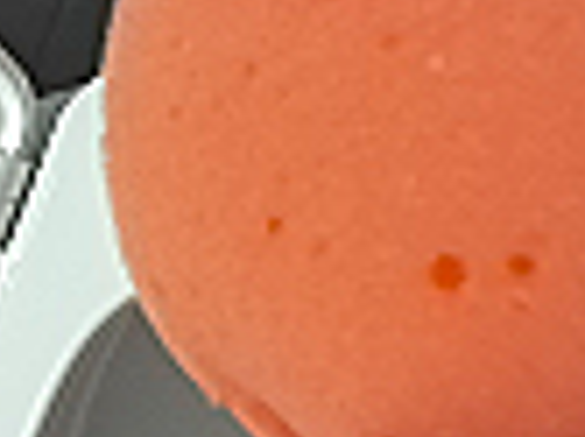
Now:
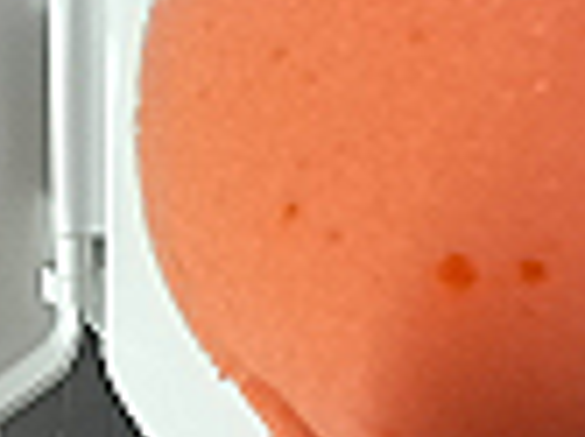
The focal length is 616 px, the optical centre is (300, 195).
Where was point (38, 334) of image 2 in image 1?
out of view
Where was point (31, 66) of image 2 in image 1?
out of view
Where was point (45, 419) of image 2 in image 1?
out of view
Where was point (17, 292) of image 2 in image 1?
out of view
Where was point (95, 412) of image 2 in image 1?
out of view
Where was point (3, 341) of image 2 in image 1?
out of view
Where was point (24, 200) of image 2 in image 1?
out of view
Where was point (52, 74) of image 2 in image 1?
out of view
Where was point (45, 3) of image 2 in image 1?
out of view
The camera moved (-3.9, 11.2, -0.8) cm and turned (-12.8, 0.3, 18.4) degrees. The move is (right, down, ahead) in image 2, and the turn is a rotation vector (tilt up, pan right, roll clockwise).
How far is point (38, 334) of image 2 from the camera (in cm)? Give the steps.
Same point in image 1: out of view, so can't triangulate
Depth by eye ≈ 33.5 cm
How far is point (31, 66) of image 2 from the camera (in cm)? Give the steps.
Same point in image 1: out of view, so can't triangulate
Depth by eye ≈ 31.1 cm
